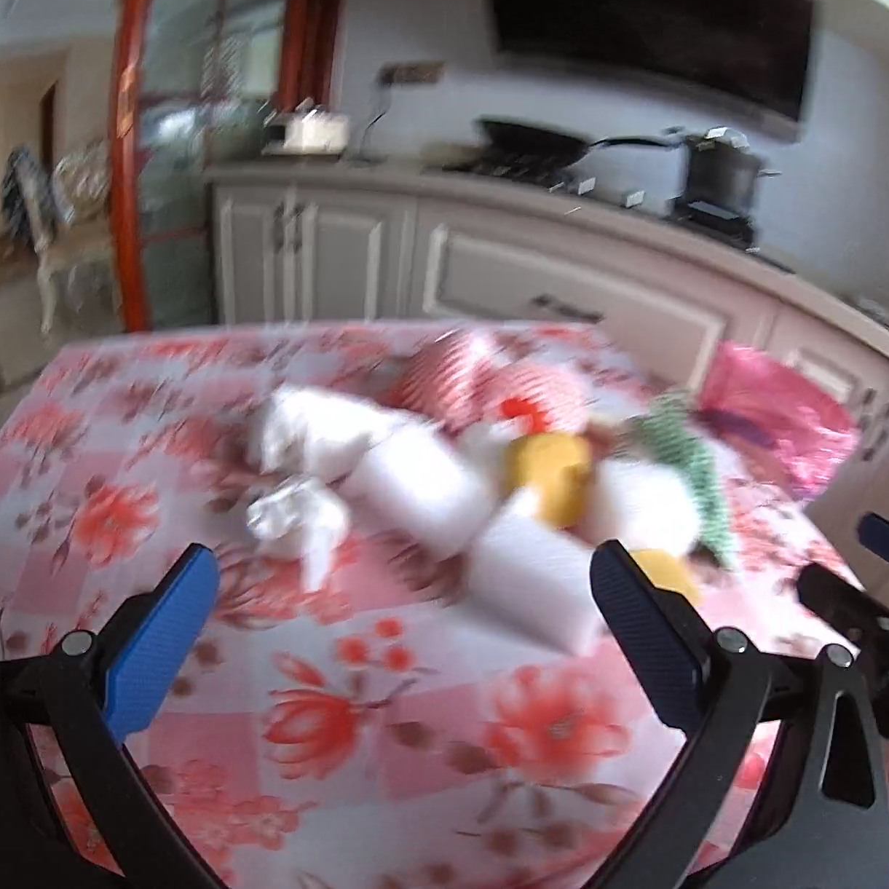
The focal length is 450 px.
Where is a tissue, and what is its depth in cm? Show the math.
Pixel: (413, 480)
Opposite edges: (397, 526), (453, 451)
Span in the image = √((453 − 397)² + (526 − 451)²) = 94 px
Actual span ≈ 6.3 cm
Distance from the camera = focal length × actual span / span in the image = 450 × 6.3 / 94 = 30.2 cm
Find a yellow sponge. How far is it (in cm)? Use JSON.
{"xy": [554, 463], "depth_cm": 29.6}
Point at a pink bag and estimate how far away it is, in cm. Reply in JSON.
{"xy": [756, 404], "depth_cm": 40.4}
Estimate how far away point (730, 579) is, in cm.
27.0
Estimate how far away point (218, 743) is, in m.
0.165
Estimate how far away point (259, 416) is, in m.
0.308
